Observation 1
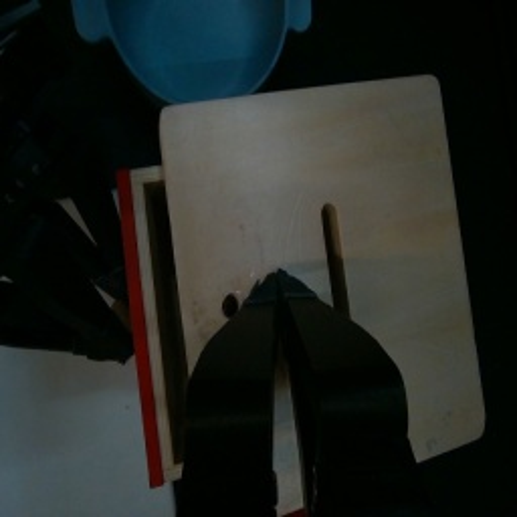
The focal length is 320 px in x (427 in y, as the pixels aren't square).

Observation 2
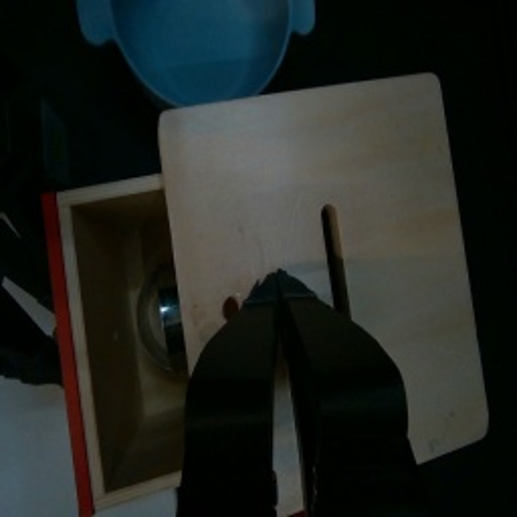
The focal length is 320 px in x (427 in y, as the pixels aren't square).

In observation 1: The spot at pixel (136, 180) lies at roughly 13.0 centimetres from the camera.
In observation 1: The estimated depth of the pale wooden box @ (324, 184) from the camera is 14.0 centimetres.
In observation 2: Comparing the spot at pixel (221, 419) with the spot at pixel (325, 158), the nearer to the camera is the spot at pixel (221, 419).
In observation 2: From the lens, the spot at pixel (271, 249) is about 13.3 centimetres away.
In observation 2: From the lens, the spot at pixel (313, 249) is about 13.7 centimetres away.
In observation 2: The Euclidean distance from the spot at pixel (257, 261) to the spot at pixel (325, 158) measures 4.6 centimetres.
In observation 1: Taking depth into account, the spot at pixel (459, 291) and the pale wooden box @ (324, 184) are 8.1 centimetres apart.
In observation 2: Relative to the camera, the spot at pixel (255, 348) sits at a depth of 8.7 centimetres.
